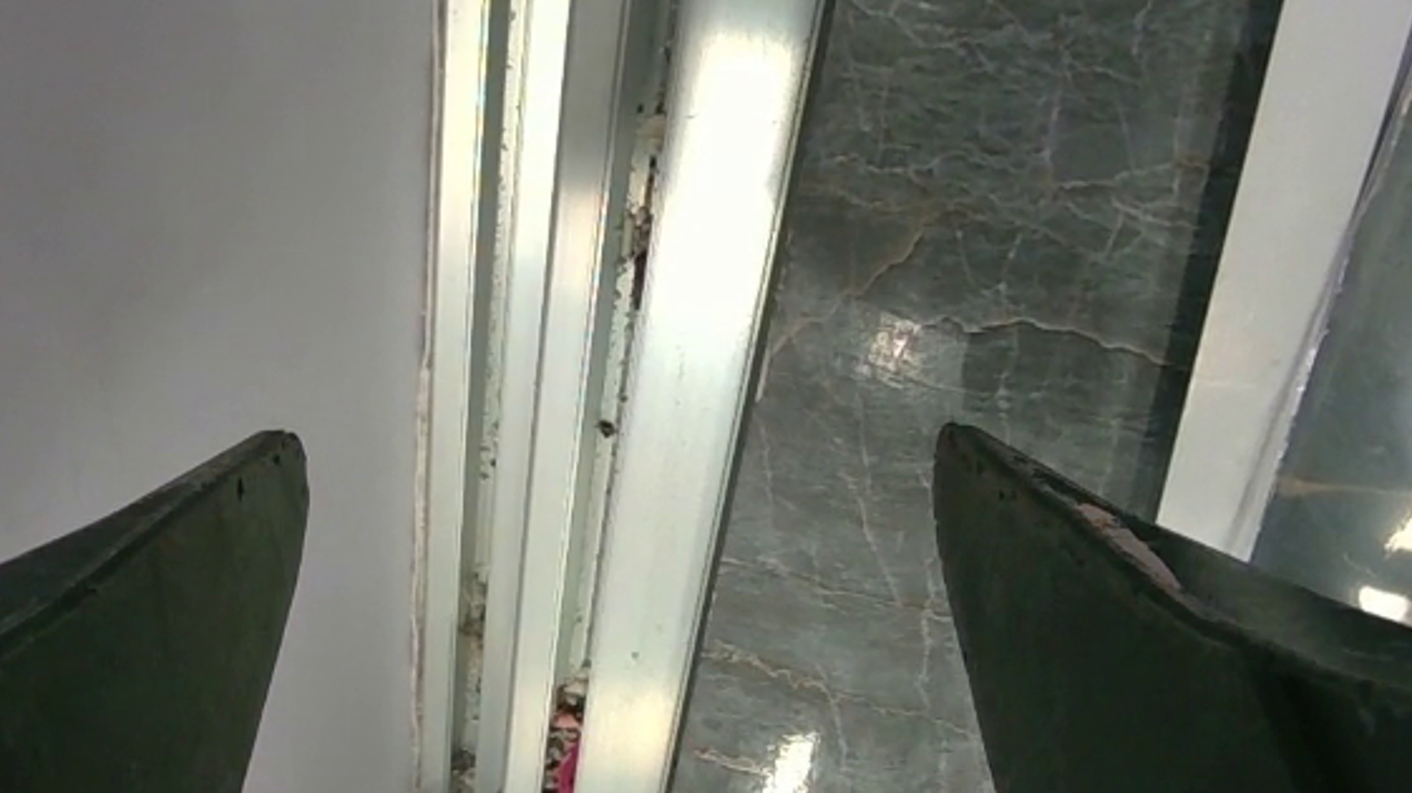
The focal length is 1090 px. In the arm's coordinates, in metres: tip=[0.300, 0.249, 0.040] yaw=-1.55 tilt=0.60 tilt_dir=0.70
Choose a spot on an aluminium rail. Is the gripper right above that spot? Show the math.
Aluminium rail: at (703, 212)
Where the gripper would land: (698, 349)
Error right in the picture ≈ -0.001 m
Error up in the picture ≈ 0.022 m
Picture right, in the arm's axes = (cos(yaw), sin(yaw)) = (cos(-1.55), sin(-1.55)) = (0.021, -1.000)
Picture up, in the arm's axes = (-sin(yaw), cos(yaw)) = (1.000, 0.021)
Move = error right × picture right + error up × picture up = -0.001 × (0.021, -1.000) + 0.022 × (1.000, 0.021) = (0.022, 0.001) m
Goal = tip + move = (0.300, 0.249) + (0.022, 0.001) = (0.322, 0.250) m
Distance to move = √(0.022² + 0.001²) = 0.022 m
Lined up (within 0.02 m)? 0.022 ≥ 0.02, so no
